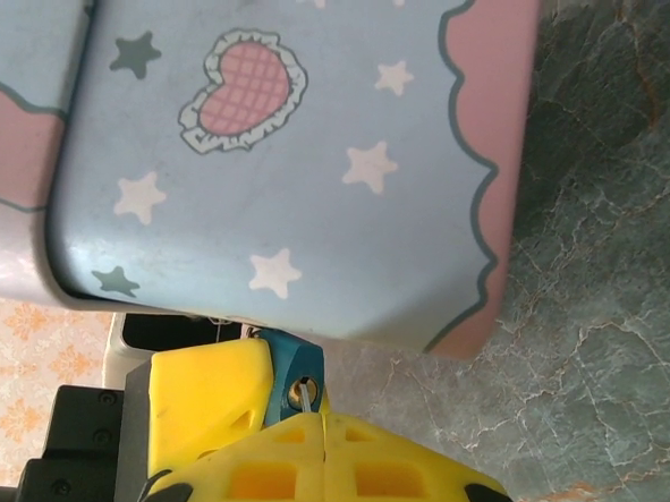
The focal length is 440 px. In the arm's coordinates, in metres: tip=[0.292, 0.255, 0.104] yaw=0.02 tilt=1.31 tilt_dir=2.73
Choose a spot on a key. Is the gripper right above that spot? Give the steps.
Key: at (306, 398)
Where the gripper would land: (645, 394)
Offset right in the image ≈ -0.016 m
Offset up in the image ≈ 0.002 m
Image right, in the arm's axes = (cos(yaw), sin(yaw)) = (cos(0.02), sin(0.02)) = (1.000, 0.020)
Image up, in the arm's axes = (-sin(yaw), cos(yaw)) = (-0.020, 1.000)
Move = offset right × image right + offset up × image up = -0.016 × (1.000, 0.020) + 0.002 × (-0.020, 1.000) = (-0.016, 0.002) m
Target = tip + move = (0.292, 0.255) + (-0.016, 0.002) = (0.276, 0.257) m
Length of the move = √((-0.016)² + 0.002²) = 0.016 m
Lined up (within 0.02 m)? 0.016 < 0.02, so yes
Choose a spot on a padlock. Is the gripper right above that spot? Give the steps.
Padlock: at (296, 365)
Where the gripper would land: (645, 394)
Offset right in the image ≈ -0.019 m
Offset up in the image ≈ 0.010 m
Image right, in the arm's axes = (cos(yaw), sin(yaw)) = (cos(0.02), sin(0.02)) = (1.000, 0.020)
Image up, in the arm's axes = (-sin(yaw), cos(yaw)) = (-0.020, 1.000)
Move = offset right × image right + offset up × image up = -0.019 × (1.000, 0.020) + 0.010 × (-0.020, 1.000) = (-0.019, 0.010) m
Target = tip + move = (0.292, 0.255) + (-0.019, 0.010) = (0.273, 0.265) m
Length of the move = √((-0.019)² + 0.010²) = 0.021 m
Lined up (within 0.02 m)? 0.021 ≥ 0.02, so no
